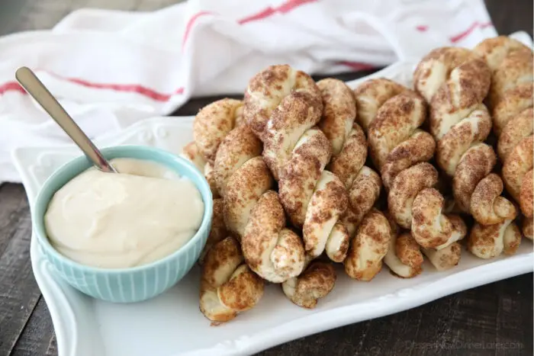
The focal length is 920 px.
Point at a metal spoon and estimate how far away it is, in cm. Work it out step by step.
Position in the image: (61, 117)
Edges: (18, 68), (113, 172)
Size in pixels = sqrt((113 - 18)**2 + (172 - 68)**2) = 141 px
Real size ~ 8.2 cm
Distance = focal length * real size / size in pixels = 920 * 8.2 / 141 = 53.5 cm
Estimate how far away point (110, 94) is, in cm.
72.2
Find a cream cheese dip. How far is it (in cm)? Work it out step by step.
Position in the image: (123, 214)
Edges: (46, 226), (203, 202)
Size in pixels = sqrt((203 - 46)**2 + (226 - 202)**2) = 159 px
Real size ~ 8.8 cm
Distance = focal length * real size / size in pixels = 920 * 8.8 / 159 = 50.9 cm
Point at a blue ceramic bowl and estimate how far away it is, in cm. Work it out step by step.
Position in the image: (125, 277)
Edges: (43, 251), (210, 219)
Size in pixels = sqrt((210 - 43)**2 + (251 - 219)**2) = 170 px
Real size ~ 9.4 cm
Distance = focal length * real size / size in pixels = 920 * 9.4 / 170 = 50.9 cm
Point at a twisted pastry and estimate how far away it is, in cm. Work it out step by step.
Position in the image: (465, 143)
Edges: (442, 49), (496, 254)
Size in pixels = sqrt((496 - 442)**2 + (254 - 49)**2) = 212 px
Real size ~ 13.0 cm
Distance = focal length * real size / size in pixels = 920 * 13.0 / 212 = 56.4 cm
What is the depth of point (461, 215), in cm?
57.2
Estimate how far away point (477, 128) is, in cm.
56.3
